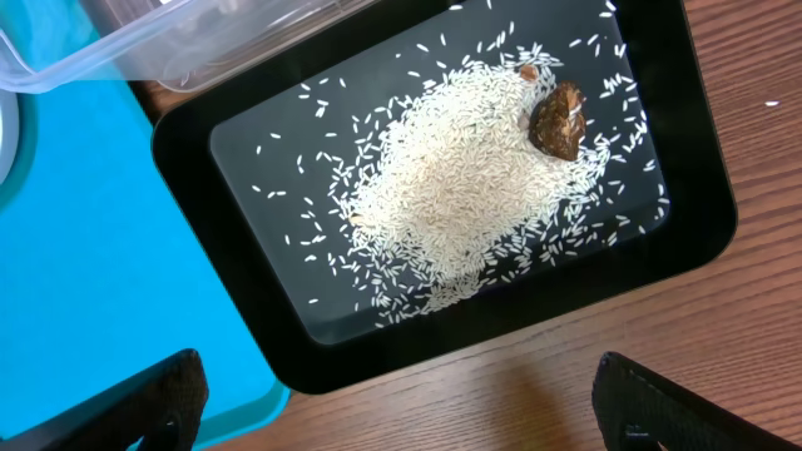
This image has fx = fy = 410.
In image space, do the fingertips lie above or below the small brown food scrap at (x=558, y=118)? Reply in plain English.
The fingertips appear below the small brown food scrap at (x=558, y=118) in the photo.
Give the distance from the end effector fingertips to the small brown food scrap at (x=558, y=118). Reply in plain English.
Around 16.0 cm, I'd say.
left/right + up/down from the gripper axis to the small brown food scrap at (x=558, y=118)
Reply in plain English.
The gripper should go 7.9 cm to the right and 3.5 cm up.
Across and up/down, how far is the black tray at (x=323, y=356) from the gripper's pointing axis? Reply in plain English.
The sideways and vertical offset from the gripper's axis to the black tray at (x=323, y=356) is 5.2 cm to the left and 12.8 cm down.
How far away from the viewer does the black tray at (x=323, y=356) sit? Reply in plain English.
Approximately 27.9 cm.
